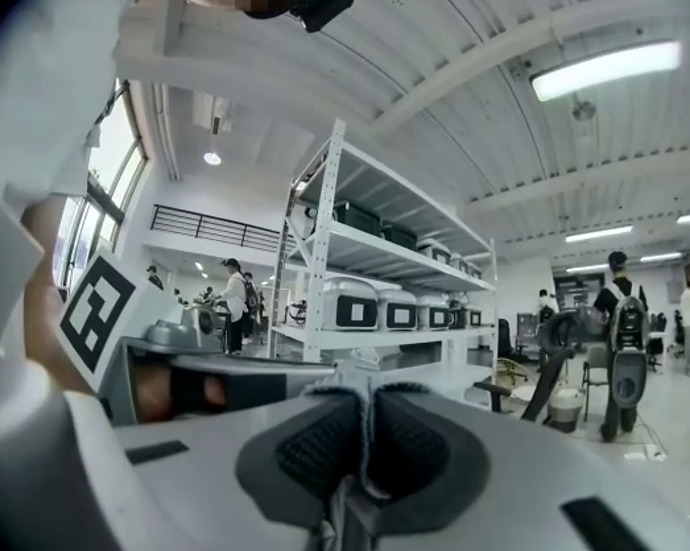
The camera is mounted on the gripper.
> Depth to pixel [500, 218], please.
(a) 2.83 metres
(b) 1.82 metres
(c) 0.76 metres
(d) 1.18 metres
(a)
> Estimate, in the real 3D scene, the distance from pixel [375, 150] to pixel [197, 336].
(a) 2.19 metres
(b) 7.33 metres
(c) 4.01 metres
(a)
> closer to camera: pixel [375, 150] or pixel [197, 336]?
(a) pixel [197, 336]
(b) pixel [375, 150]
(a)
